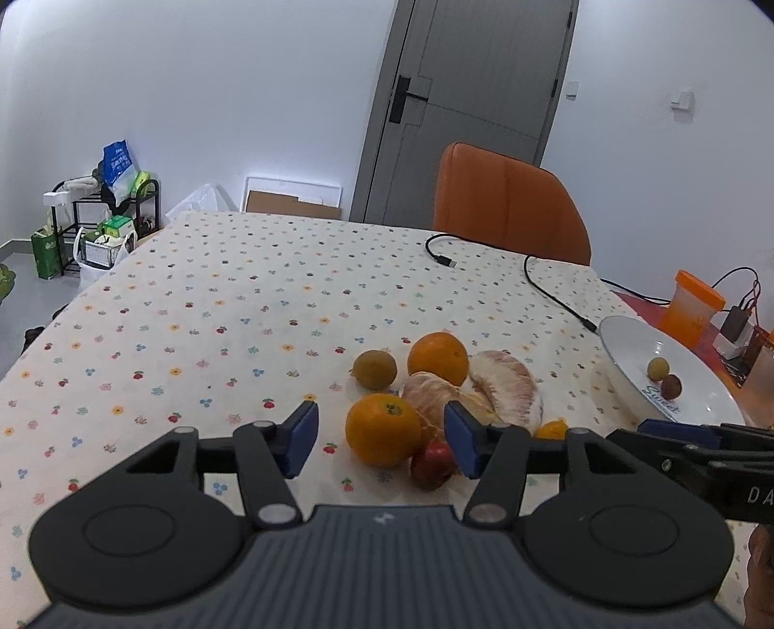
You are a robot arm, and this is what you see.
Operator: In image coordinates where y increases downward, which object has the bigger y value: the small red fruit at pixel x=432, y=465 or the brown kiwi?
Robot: The small red fruit
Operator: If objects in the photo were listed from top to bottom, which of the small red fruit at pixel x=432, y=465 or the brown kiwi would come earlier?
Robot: The brown kiwi
